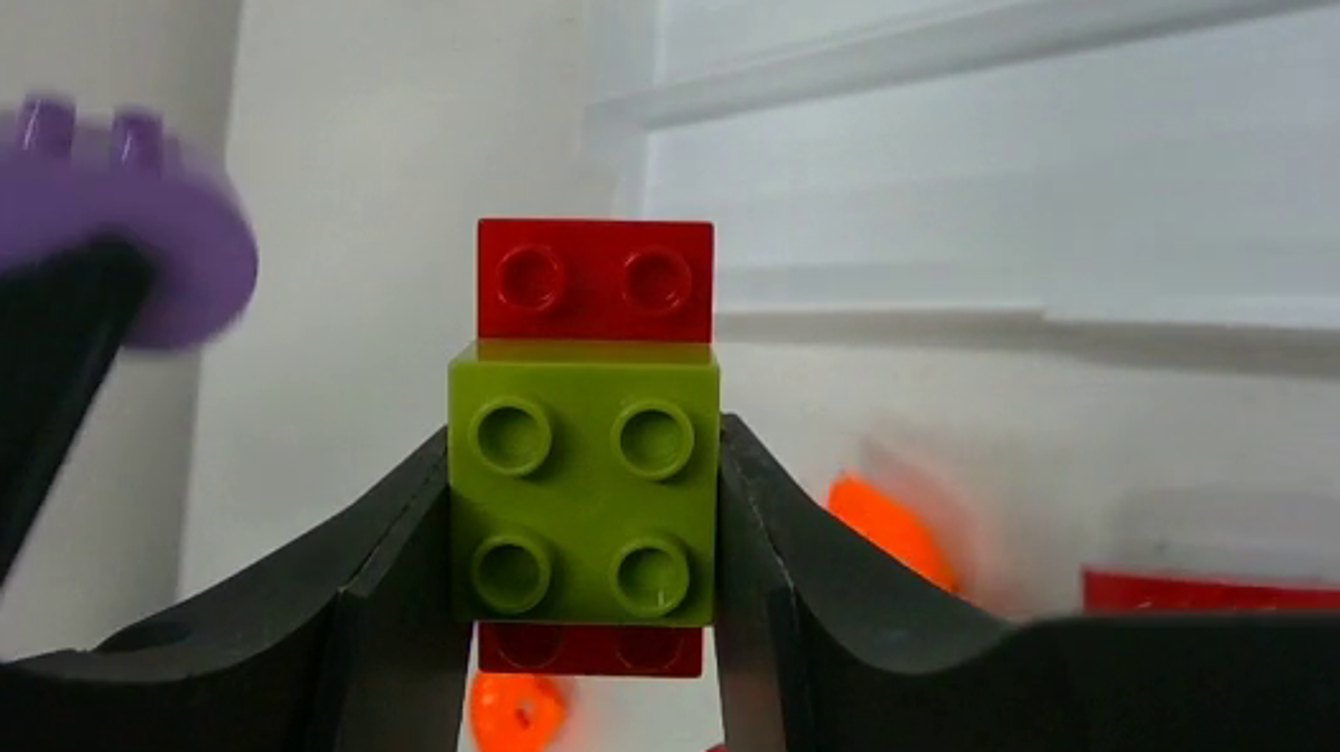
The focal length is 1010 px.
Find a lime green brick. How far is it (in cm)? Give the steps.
Location: (583, 440)
Edge pixels: (450, 479), (714, 485)
Size in pixels = sqrt((714 - 450)^2 + (485 - 479)^2) = 264 px
Actual size ≈ 3.1 cm
Distance = focal length * actual size / size in pixels = 1010 * 3.1 / 264 = 11.9 cm
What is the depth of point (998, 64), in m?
0.287
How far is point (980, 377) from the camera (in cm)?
28.7
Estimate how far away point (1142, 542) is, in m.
0.251
